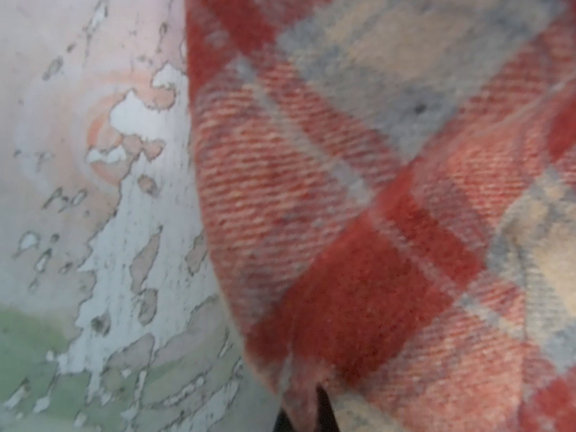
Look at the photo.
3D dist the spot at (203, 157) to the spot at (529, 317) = 10.3 cm
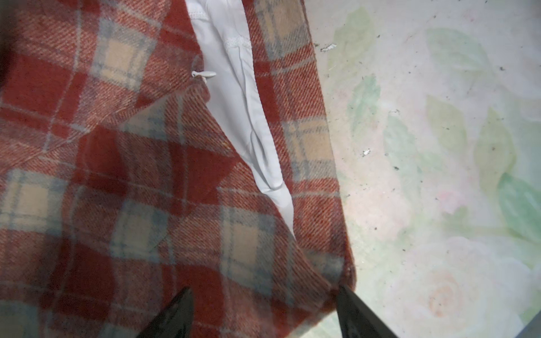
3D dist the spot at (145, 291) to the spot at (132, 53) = 15.6 cm
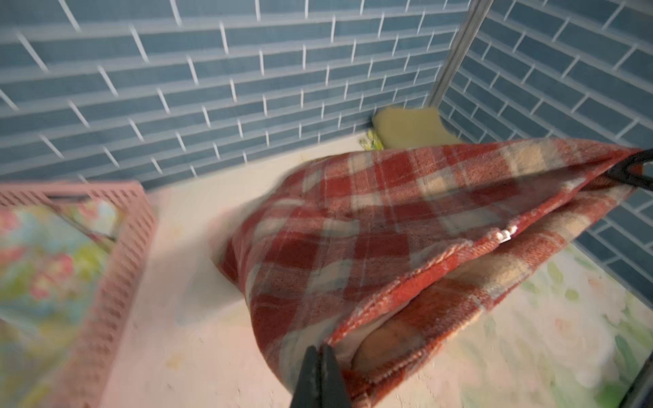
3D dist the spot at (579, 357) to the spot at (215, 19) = 83.2 cm
